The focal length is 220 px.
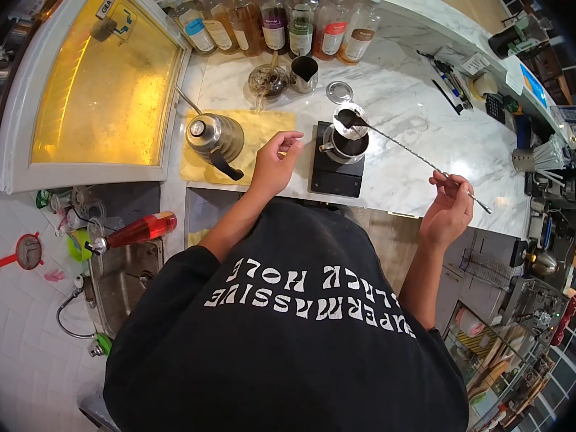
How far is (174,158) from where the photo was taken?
560 mm

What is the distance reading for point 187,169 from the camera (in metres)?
0.56

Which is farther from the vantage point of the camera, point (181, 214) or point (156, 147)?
point (181, 214)

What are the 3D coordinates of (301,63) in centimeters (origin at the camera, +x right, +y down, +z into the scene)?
(3.6, -35.7, 43.0)

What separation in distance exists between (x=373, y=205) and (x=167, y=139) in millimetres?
593

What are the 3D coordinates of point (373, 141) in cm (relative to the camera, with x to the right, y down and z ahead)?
(23.7, -20.6, 55.4)

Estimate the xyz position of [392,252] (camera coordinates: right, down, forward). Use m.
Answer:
(0.758, 0.255, 1.457)

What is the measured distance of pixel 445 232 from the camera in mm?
271

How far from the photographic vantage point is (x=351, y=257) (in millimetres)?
308

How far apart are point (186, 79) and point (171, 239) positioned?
19.63 inches

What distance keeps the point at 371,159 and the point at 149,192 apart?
0.64m

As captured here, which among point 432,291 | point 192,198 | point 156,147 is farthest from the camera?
point 192,198

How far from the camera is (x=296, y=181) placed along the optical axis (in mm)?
571

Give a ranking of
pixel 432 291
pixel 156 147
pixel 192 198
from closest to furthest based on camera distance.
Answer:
pixel 432 291
pixel 156 147
pixel 192 198

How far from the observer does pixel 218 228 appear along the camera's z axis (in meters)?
0.39

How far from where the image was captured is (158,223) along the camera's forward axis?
50.8 centimetres

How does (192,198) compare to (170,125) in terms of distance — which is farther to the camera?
(192,198)

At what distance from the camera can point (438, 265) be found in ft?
1.00

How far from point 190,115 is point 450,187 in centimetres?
64.2

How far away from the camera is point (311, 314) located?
0.22 metres

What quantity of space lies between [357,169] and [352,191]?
57 millimetres

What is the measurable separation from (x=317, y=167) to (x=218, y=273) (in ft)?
1.19

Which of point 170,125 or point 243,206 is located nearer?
point 243,206
